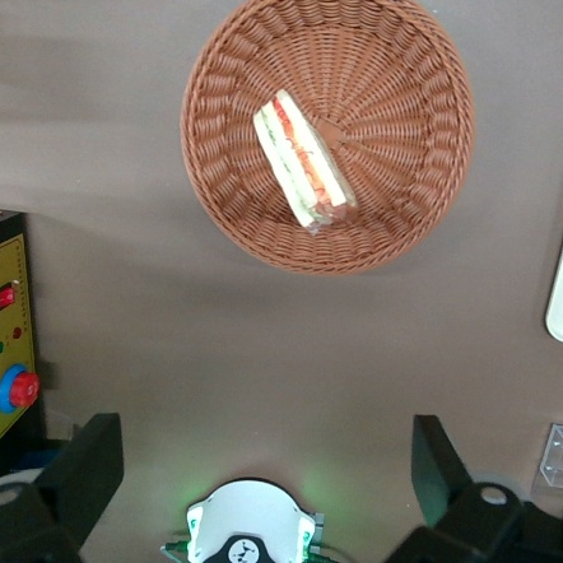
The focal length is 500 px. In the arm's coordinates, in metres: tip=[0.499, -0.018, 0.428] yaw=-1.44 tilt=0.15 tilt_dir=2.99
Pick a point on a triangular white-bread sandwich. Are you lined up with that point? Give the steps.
Triangular white-bread sandwich: pixel (317, 190)
Where the gripper would land: (305, 221)
Error right in the picture ~ 0.011 m
Error up in the picture ~ 0.026 m
Picture right, in the arm's axes = (cos(yaw), sin(yaw)) = (cos(-1.44), sin(-1.44)) = (0.130, -0.991)
Picture up, in the arm's axes = (-sin(yaw), cos(yaw)) = (0.991, 0.130)
Move = error right * picture right + error up * picture up = 0.011 * (0.130, -0.991) + 0.026 * (0.991, 0.130) = (0.027, -0.008) m
Goal = tip + move = (0.499, -0.018) + (0.027, -0.008) = (0.526, -0.026) m
Distance to move = sqrt(0.027**2 + (-0.008)**2) = 0.028 m
Lined up (within 0.02 m)? 0.028 >= 0.02, so no
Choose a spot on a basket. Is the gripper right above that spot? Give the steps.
Basket: pixel (371, 69)
Where the gripper would land: (305, 221)
Error right in the picture ~ 0.065 m
Error up in the picture ~ 0.136 m
Picture right, in the arm's axes = (cos(yaw), sin(yaw)) = (cos(-1.44), sin(-1.44)) = (0.130, -0.991)
Picture up, in the arm's axes = (-sin(yaw), cos(yaw)) = (0.991, 0.130)
Move = error right * picture right + error up * picture up = 0.065 * (0.130, -0.991) + 0.136 * (0.991, 0.130) = (0.143, -0.047) m
Goal = tip + move = (0.499, -0.018) + (0.143, -0.047) = (0.642, -0.065) m
Distance to move = sqrt(0.143**2 + (-0.047)**2) = 0.151 m
Lined up (within 0.02 m)? 0.151 >= 0.02, so no
